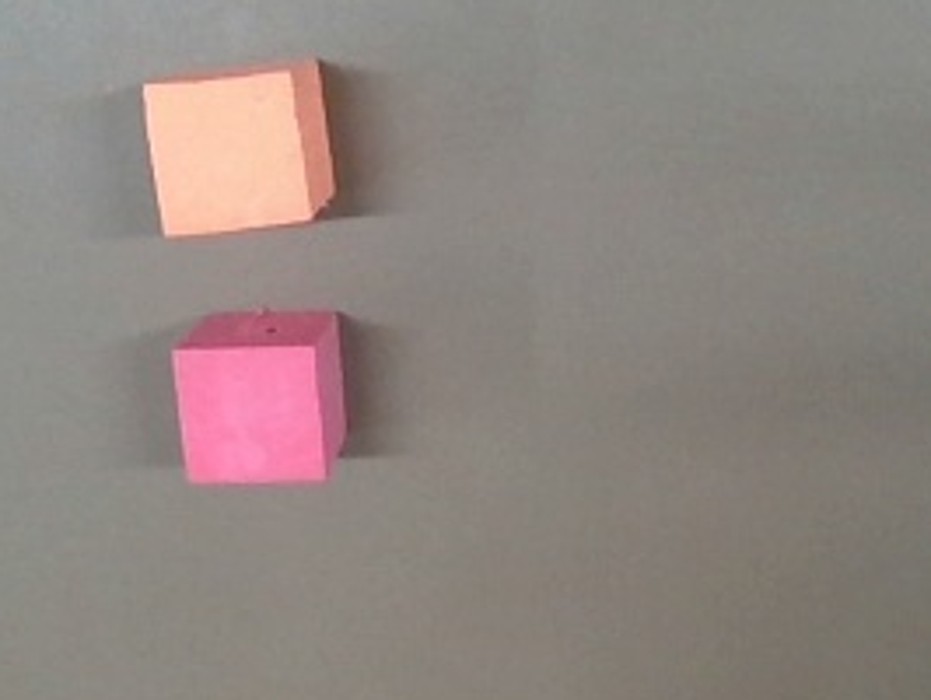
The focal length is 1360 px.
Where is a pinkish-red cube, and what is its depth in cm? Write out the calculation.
Position in the image: (257, 369)
Opposite edges: (259, 313), (259, 481)
Size in pixels = 481 - 313 = 168 px
True size ≈ 7.3 cm
Distance = focal length · true size / size in pixels = 1360 · 7.3 / 168 = 59.1 cm
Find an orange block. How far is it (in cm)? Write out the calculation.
Position in the image: (236, 138)
Opposite edges: (230, 73), (250, 225)
Size in pixels = √((250 - 230)² + (225 - 73)²) = 153 px
True size ≈ 5.9 cm
Distance = focal length · true size / size in pixels = 1360 · 5.9 / 153 = 52.4 cm
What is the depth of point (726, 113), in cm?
57.5
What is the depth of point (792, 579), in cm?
63.6
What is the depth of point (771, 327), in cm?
60.2
